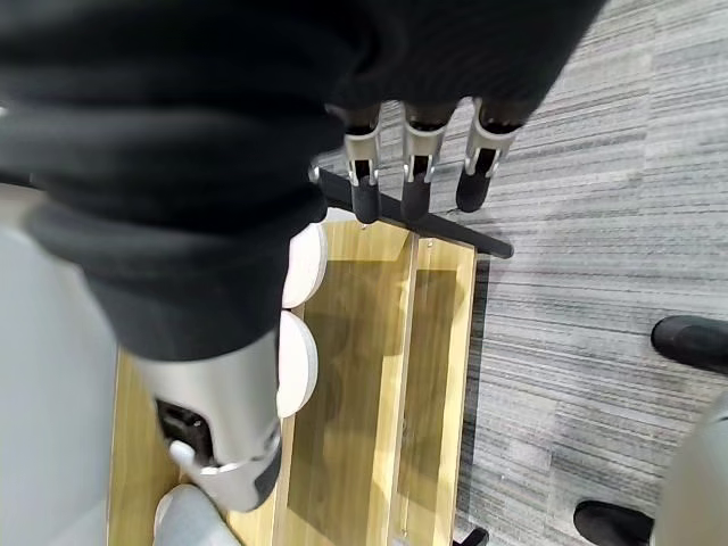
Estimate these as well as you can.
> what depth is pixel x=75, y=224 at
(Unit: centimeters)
The camera is 4.6 cm from pixel x=75, y=224.
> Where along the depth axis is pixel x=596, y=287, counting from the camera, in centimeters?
Close to 55.8 cm.
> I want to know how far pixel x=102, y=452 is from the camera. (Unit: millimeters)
Approximately 419 mm.
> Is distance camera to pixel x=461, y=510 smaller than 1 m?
Yes
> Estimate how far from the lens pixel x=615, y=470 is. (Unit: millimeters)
Around 528 mm.
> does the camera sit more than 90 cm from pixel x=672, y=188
No
